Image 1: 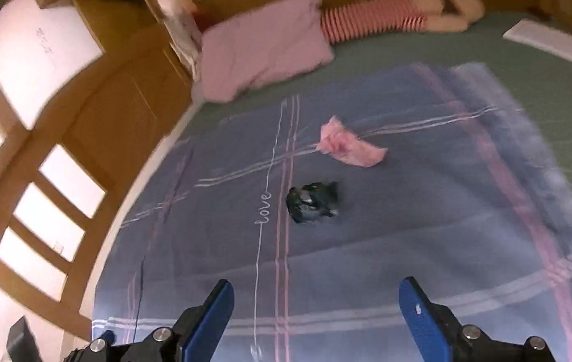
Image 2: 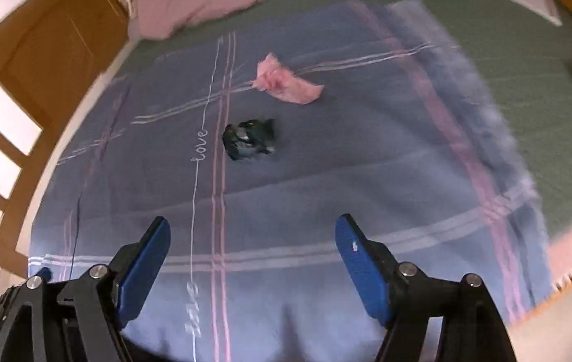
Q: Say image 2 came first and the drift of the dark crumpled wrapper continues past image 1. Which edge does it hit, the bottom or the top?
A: The bottom.
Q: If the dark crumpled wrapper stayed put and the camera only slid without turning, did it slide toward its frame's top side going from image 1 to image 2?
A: No.
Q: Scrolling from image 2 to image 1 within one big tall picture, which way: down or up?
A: Up.
